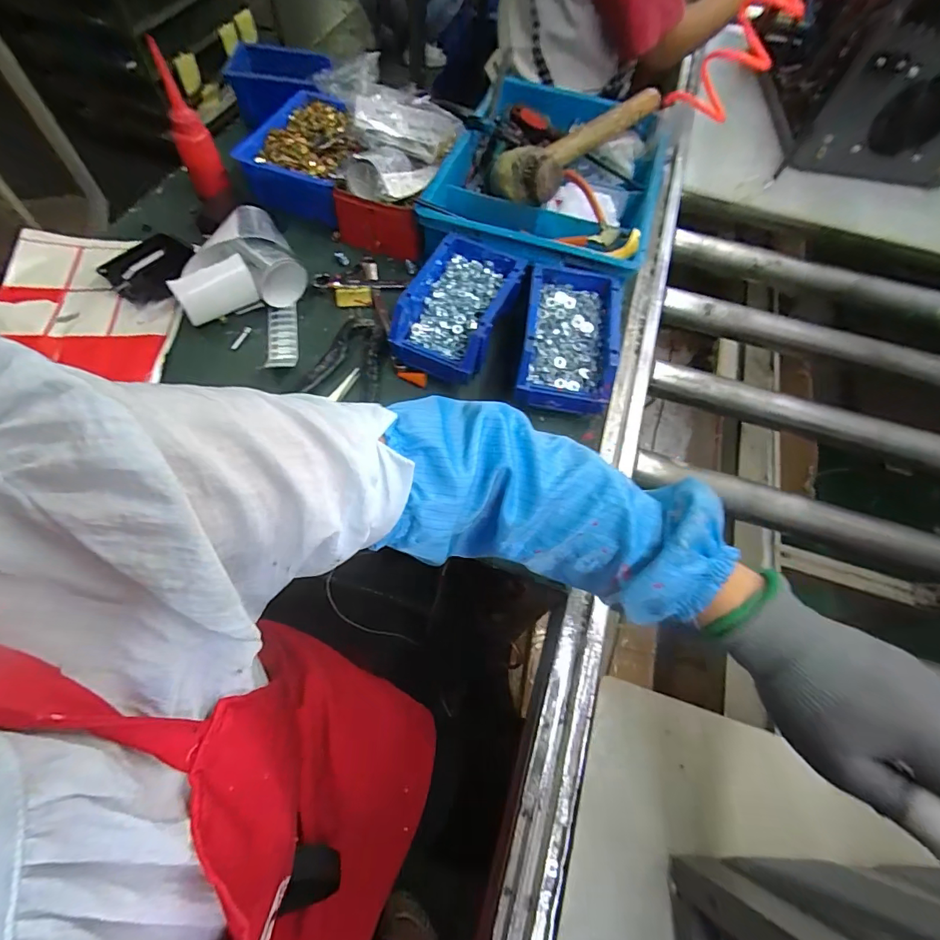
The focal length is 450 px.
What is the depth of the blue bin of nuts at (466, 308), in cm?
52.6
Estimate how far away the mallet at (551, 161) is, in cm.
62.7
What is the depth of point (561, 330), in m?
0.483
